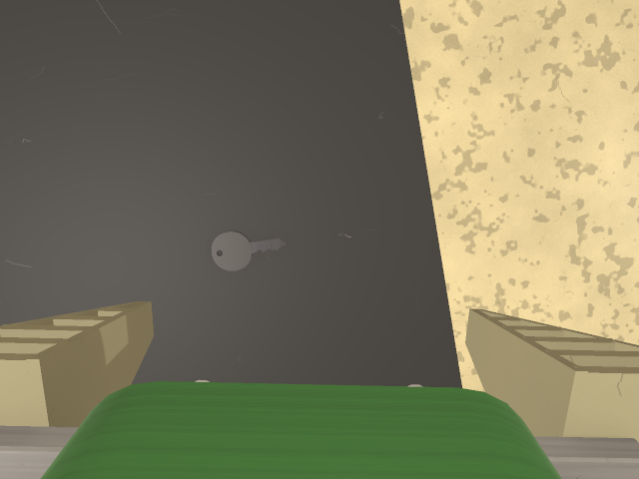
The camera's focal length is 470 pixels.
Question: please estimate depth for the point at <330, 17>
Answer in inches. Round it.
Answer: 11 inches

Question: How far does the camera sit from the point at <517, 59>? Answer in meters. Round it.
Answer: 0.27 meters

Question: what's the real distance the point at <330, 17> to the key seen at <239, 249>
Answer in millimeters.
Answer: 149 millimeters

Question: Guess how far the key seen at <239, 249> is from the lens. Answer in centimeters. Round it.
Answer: 29 centimeters

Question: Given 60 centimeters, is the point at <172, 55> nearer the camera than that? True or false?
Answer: true

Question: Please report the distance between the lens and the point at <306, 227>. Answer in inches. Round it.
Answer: 12 inches

